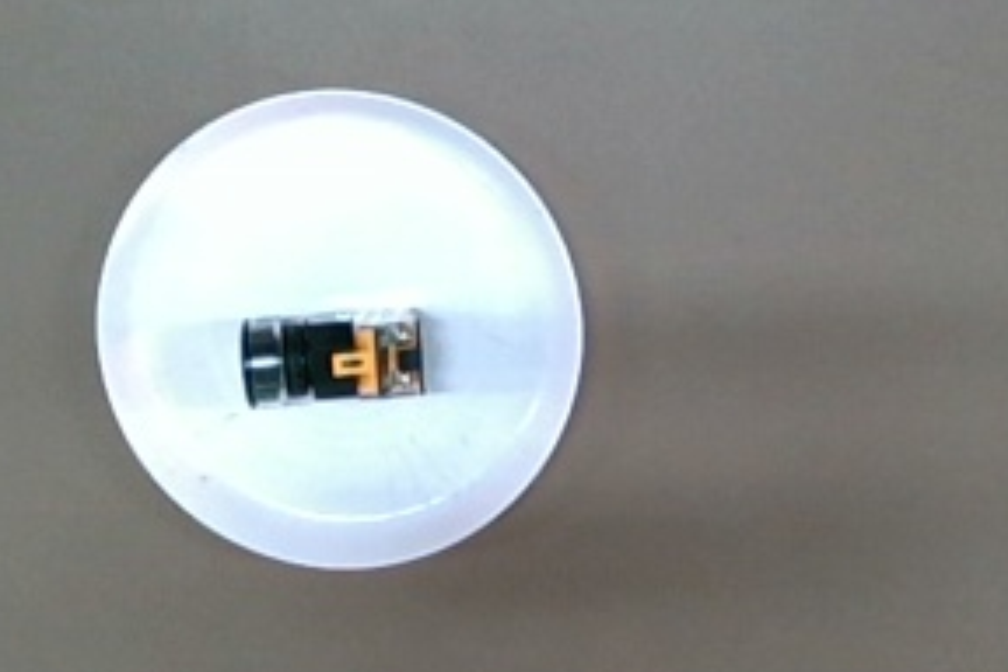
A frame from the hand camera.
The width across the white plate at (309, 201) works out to 0.186 m.
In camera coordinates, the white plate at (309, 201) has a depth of 0.519 m.
